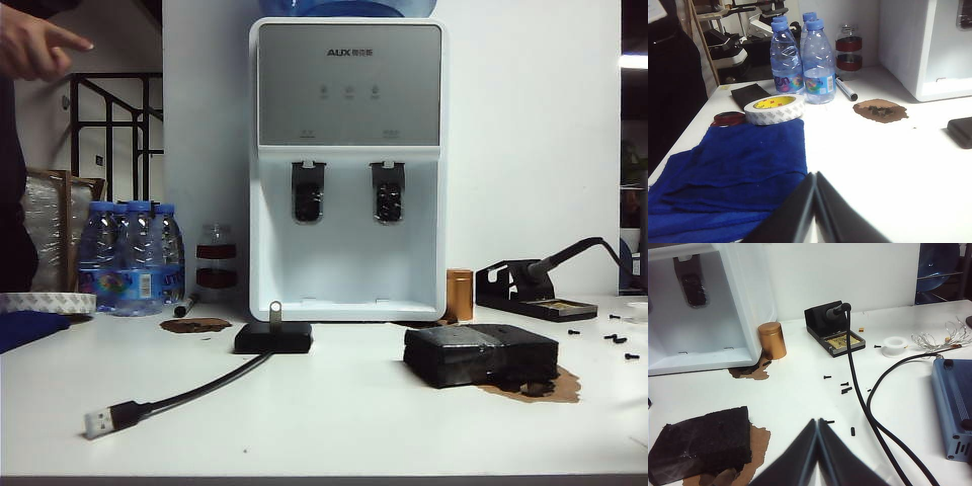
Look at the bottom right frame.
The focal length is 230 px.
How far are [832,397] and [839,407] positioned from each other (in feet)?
0.074

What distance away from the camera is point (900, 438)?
0.887ft

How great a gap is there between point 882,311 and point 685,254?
46.9 centimetres

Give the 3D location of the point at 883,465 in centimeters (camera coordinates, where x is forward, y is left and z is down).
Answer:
(24.5, -7.4, 10.8)

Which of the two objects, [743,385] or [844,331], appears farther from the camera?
[844,331]

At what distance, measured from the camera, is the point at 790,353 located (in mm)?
483

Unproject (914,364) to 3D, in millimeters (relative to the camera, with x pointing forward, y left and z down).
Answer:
(395, -173, 0)

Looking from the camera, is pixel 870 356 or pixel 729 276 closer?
pixel 729 276

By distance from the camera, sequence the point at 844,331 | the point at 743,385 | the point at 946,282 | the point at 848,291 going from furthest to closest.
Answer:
1. the point at 946,282
2. the point at 848,291
3. the point at 844,331
4. the point at 743,385

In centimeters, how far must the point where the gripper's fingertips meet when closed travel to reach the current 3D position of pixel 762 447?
20.3

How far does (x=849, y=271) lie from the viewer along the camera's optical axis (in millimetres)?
594

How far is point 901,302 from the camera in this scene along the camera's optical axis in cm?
64.0

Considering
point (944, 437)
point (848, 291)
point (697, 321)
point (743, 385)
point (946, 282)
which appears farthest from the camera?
point (946, 282)

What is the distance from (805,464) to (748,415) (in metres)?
0.281

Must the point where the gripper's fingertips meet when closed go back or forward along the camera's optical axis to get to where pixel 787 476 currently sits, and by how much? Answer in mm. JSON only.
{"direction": "back", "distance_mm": 31}

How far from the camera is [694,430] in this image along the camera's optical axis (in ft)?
0.907

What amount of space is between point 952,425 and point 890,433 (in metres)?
0.061

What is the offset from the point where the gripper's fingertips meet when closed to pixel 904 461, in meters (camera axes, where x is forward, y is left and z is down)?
(0.149, -0.105, 0.066)

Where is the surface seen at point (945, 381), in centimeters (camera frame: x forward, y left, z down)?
(29.2, -16.8, 2.3)

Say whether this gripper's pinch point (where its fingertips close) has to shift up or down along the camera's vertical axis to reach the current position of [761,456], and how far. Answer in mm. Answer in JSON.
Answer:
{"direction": "down", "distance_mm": 71}

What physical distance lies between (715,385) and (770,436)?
0.178m

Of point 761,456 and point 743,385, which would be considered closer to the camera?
point 761,456

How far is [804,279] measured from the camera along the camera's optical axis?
1.978ft

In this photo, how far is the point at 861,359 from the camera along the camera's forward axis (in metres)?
0.429

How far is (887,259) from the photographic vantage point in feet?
1.900

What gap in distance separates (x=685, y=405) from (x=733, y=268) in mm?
234

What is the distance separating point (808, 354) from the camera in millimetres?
468
